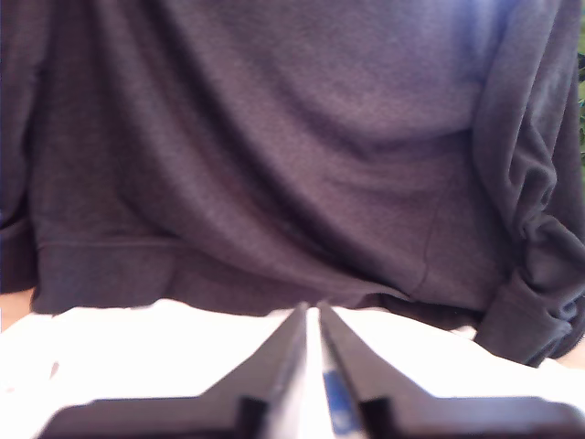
Q1. Estimate depth: pixel x=282, y=388. Tell me briefly.
A1. Around 8.6 cm.

Q2. Need depth of pixel x=571, y=273 from the camera. Tell me briefly.
A2. Approximately 52.1 cm.

Q3. Tell me the distance between pixel x=224, y=385 and pixel x=571, y=273. Tell me briefly.
A3. ~56.8 cm

Q4. Estimate depth: pixel x=335, y=397. Tell me briefly.
A4. Looks like 9.7 cm.

Q5. So is pixel x=333, y=390 further from the camera than 20 cm, would you say?
A5. no

Q6. Which is the far one, pixel x=381, y=394 or pixel x=292, y=390? Answer in a sentence.
A6. Pixel x=292, y=390 sits farther back.

Q7. Looking at this photo, what's the depth of pixel x=224, y=385? Tell me briefly.
A7. Somewhere near 8.4 cm.

Q8. Between pixel x=282, y=388 and pixel x=381, y=394, what's the distance? Tell me briefly.
A8. Close to 2.1 cm.

